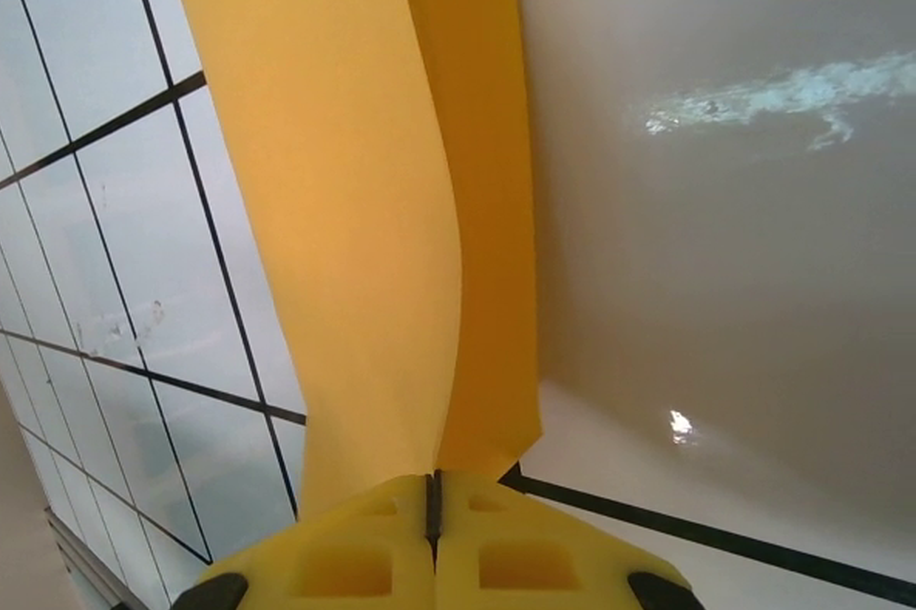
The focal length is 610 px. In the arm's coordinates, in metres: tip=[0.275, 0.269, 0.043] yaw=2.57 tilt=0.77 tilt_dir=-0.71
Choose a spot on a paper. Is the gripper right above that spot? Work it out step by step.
Paper: pixel (357, 36)
Spot straight below the gripper: (508, 453)
Error right in the image ≈ -0.033 m
Error up in the image ≈ 0.068 m
Image right, in the arm's axes = (cos(yaw), sin(yaw)) = (cos(2.57), sin(2.57)) = (-0.841, 0.541)
Image up, in the arm's axes = (-sin(yaw), cos(yaw)) = (-0.541, -0.841)
Move = error right × image right + error up × image up = -0.033 × (-0.841, 0.541) + 0.068 × (-0.541, -0.841) = (-0.009, -0.075) m
Goal = tip + move = (0.275, 0.269) + (-0.009, -0.075) = (0.266, 0.194) m
Length of the move = √((-0.009)² + (-0.075)²) = 0.076 m
Lined up (within 0.02 m)? 0.076 ≥ 0.02, so no
